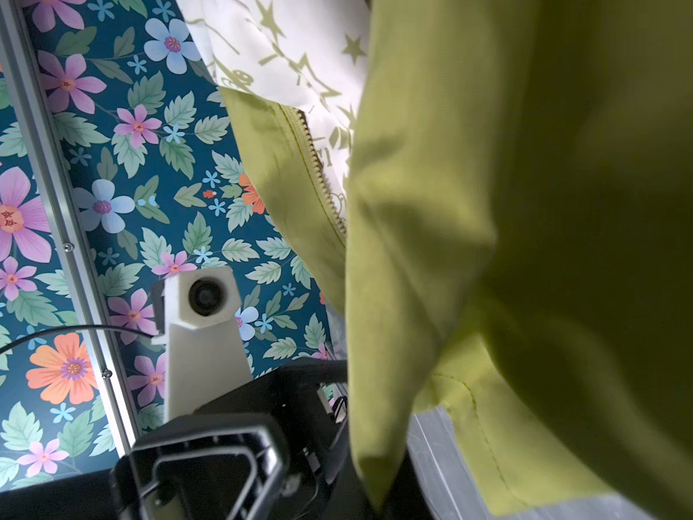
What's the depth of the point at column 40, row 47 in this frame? About 0.495 metres.
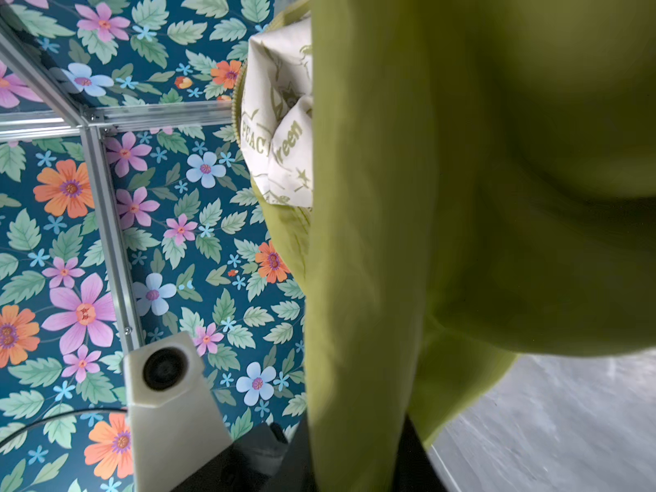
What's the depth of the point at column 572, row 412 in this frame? About 0.142 metres.
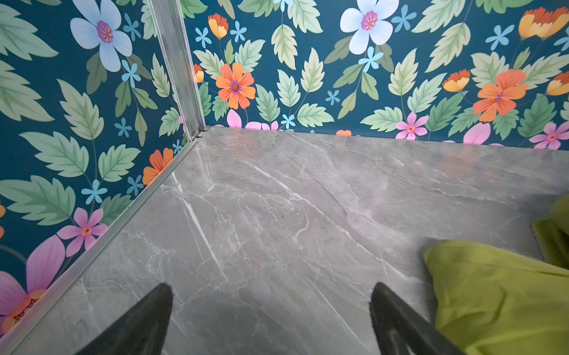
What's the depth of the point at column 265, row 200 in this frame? About 0.279 metres.
